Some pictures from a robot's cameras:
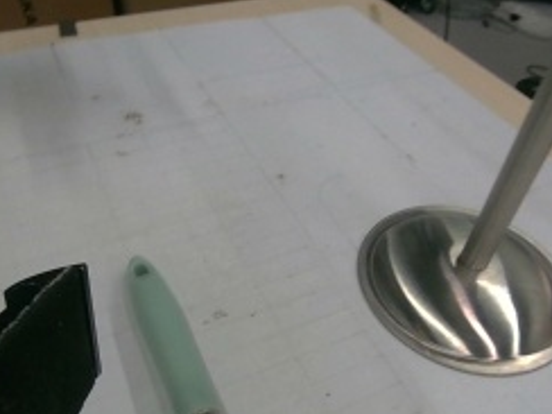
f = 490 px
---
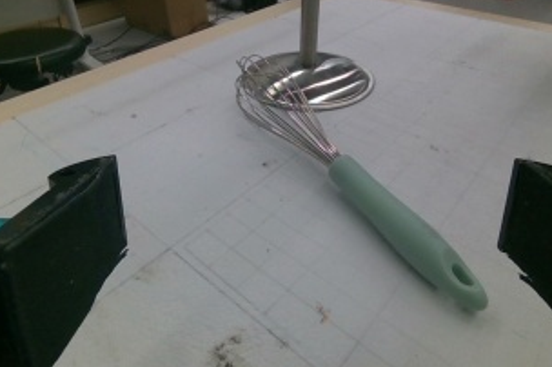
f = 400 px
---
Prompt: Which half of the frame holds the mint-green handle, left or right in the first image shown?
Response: Left.

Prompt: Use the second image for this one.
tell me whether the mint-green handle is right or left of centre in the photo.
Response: Right.

